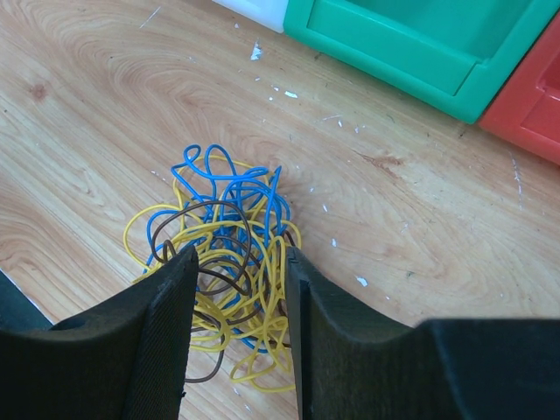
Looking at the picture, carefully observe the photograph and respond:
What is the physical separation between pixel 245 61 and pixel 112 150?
4.40 inches

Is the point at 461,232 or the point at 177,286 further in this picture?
the point at 461,232

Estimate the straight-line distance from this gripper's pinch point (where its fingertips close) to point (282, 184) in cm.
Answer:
9.2

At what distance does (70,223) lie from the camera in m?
0.25

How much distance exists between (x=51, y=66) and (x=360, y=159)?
25.0 centimetres

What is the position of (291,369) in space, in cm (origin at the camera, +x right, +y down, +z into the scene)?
(0.6, 8.7, 20.6)

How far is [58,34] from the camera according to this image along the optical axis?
0.953ft

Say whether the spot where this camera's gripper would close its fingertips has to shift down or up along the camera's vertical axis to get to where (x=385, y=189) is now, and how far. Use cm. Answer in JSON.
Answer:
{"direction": "up", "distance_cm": 3.1}

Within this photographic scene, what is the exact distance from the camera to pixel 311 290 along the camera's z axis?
9.9cm

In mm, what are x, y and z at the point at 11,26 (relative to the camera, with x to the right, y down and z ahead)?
(-227, -155, 301)

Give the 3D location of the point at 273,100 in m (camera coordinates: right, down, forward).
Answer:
(-0.005, -0.072, 0.247)

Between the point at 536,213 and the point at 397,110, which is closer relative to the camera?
the point at 536,213

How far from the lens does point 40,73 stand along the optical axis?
0.933ft

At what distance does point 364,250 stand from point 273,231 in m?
0.05

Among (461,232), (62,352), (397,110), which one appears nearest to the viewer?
(62,352)

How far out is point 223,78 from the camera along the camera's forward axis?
257 millimetres

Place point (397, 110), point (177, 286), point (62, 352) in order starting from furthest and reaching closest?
point (397, 110) > point (177, 286) > point (62, 352)

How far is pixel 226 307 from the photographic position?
0.669 feet

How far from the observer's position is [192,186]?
0.24 m

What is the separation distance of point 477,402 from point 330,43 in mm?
212

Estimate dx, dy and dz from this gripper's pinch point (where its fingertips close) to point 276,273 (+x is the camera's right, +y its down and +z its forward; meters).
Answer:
(0.013, 0.013, 0.042)

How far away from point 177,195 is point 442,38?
0.19 m

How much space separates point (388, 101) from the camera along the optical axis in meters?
0.23

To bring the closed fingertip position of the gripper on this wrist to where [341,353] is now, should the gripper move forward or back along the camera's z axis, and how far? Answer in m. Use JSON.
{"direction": "back", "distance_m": 0.094}

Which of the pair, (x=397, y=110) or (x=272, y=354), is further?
(x=397, y=110)

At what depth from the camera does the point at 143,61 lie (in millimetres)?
271

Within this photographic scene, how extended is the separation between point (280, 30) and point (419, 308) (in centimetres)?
17.9
